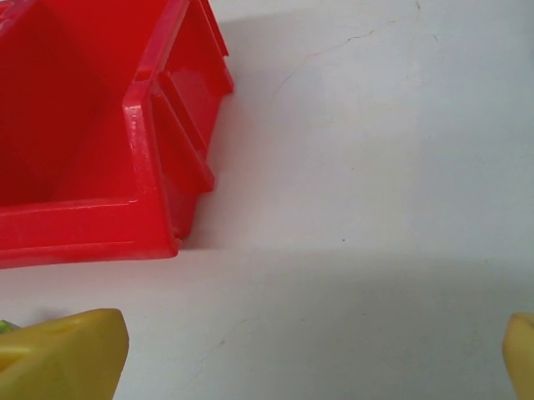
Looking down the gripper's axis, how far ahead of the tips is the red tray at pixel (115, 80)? ~229 millimeters
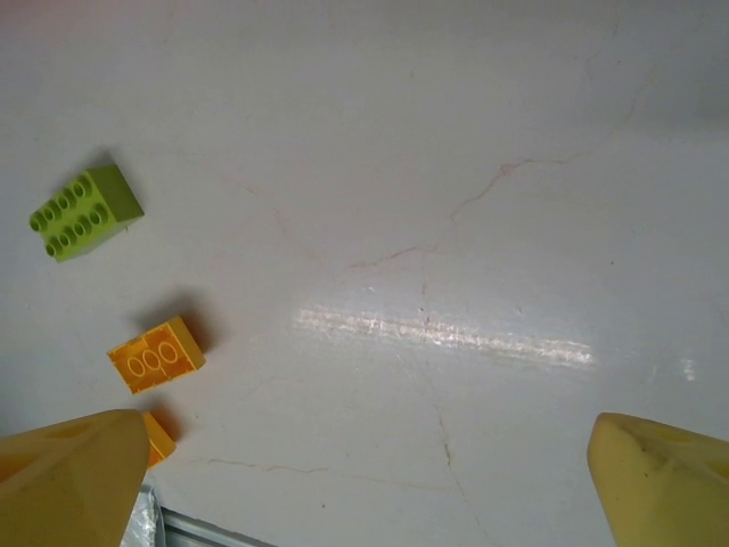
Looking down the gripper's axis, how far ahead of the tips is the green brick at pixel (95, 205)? ~157 millimeters
